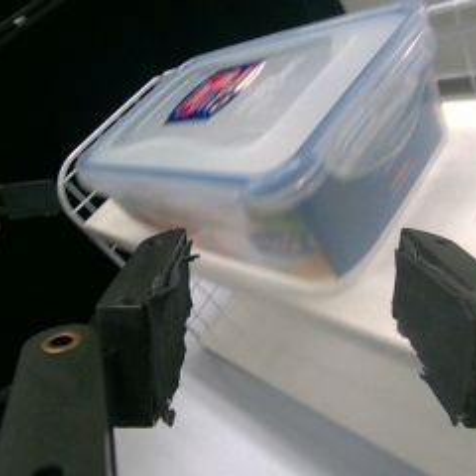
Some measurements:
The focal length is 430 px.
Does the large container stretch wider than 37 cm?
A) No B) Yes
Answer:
A
